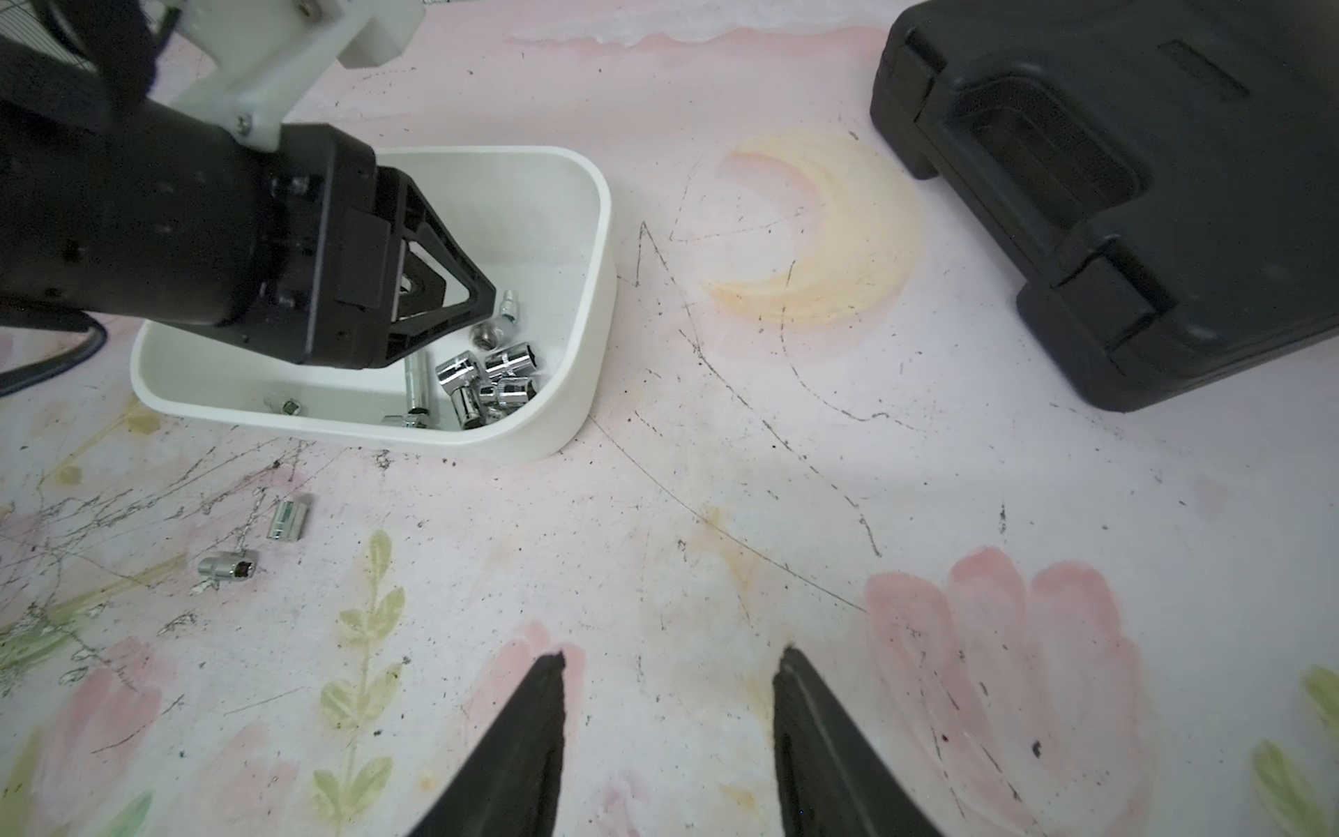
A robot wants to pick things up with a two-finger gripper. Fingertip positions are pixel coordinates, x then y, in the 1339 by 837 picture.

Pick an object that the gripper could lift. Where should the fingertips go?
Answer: [[218, 604], [240, 539]]

